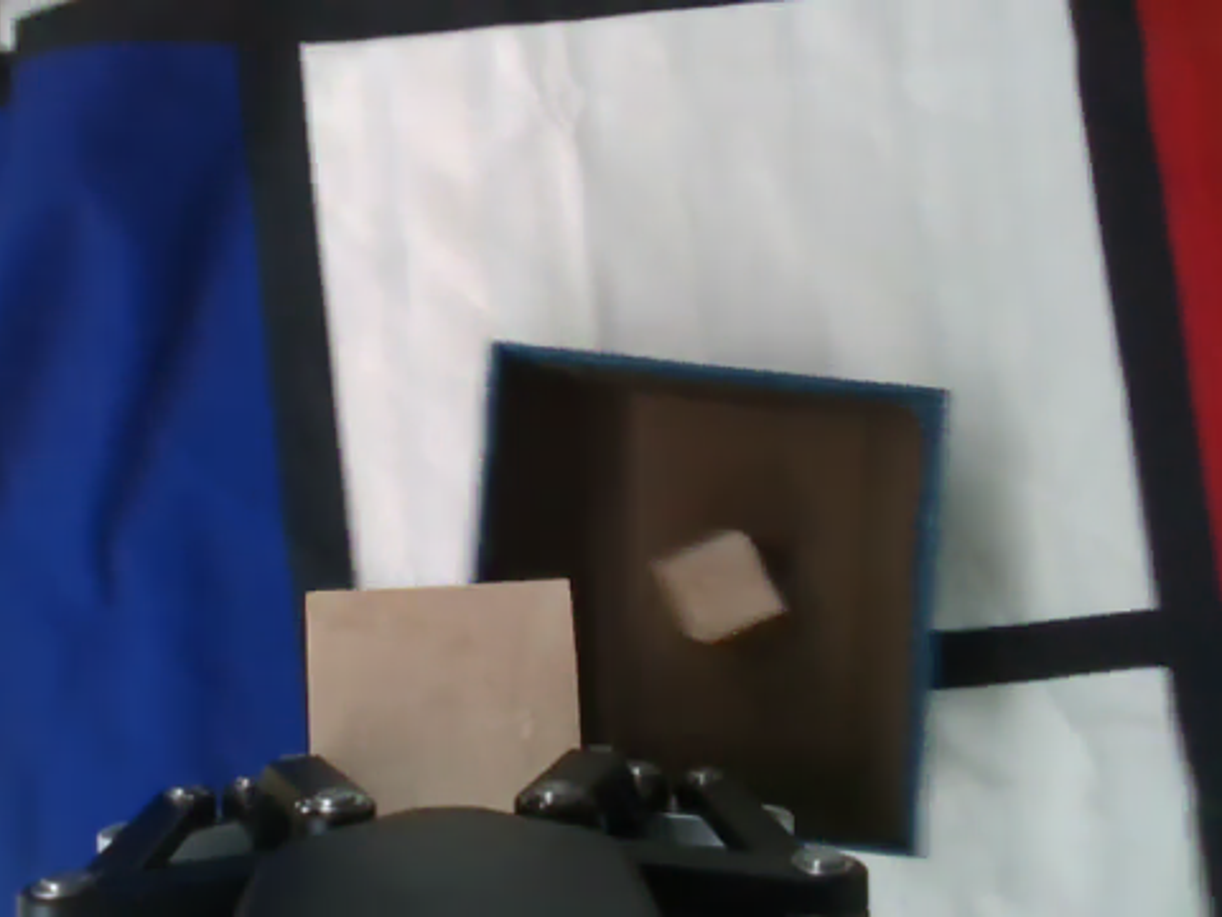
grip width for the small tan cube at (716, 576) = 0.03 m
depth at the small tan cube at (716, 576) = 0.40 m
